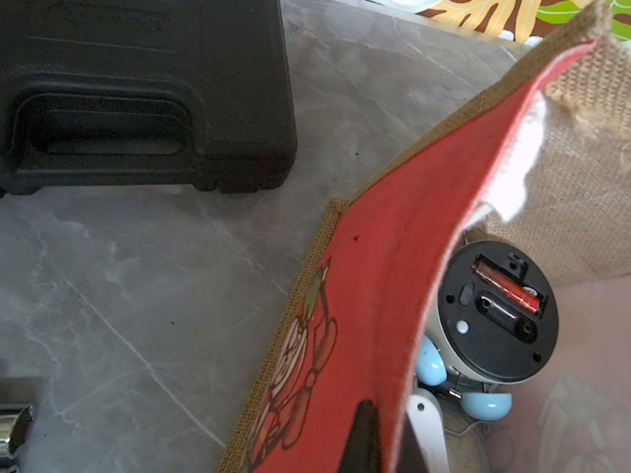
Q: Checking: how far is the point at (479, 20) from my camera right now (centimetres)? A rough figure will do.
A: about 48 cm
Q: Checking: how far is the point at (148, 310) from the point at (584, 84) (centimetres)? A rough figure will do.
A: about 28 cm
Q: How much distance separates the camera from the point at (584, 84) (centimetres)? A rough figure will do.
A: about 12 cm
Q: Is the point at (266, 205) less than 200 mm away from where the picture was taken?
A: no
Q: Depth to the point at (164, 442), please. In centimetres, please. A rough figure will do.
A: about 28 cm
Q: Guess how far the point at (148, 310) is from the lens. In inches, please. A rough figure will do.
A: about 12 in
